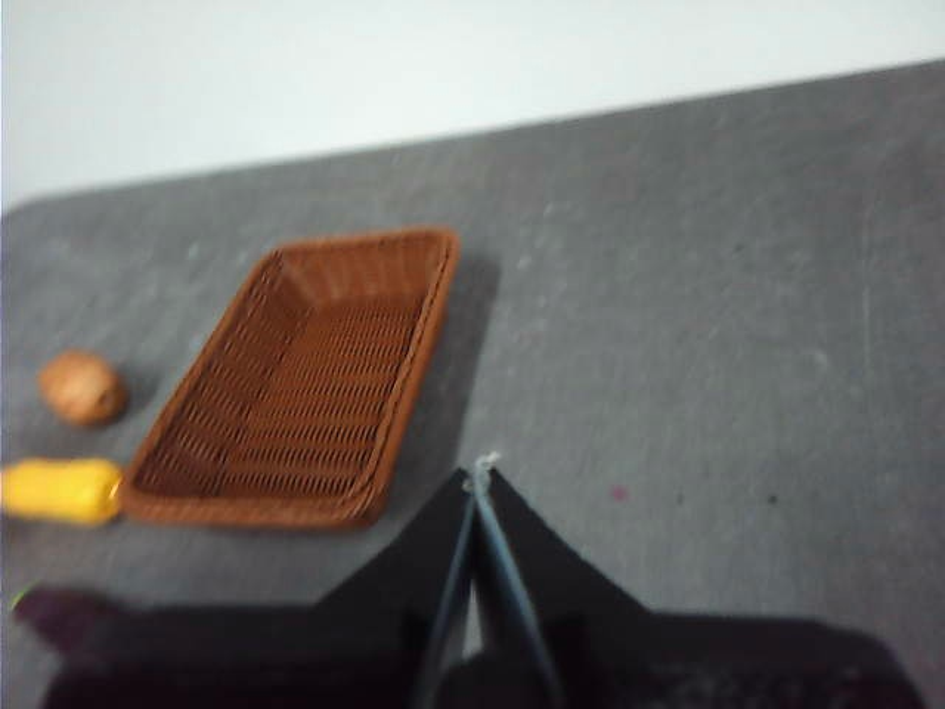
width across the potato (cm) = 7.2
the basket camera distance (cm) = 55.4
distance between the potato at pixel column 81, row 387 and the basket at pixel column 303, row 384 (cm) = 18.5
